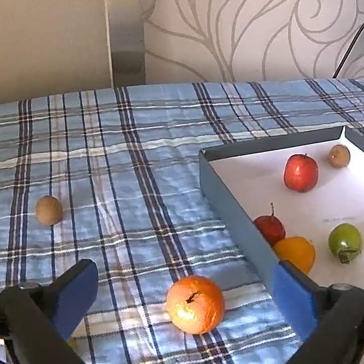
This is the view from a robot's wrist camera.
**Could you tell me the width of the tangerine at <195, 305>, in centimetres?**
~3.7 centimetres

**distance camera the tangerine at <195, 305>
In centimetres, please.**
~22.3 centimetres

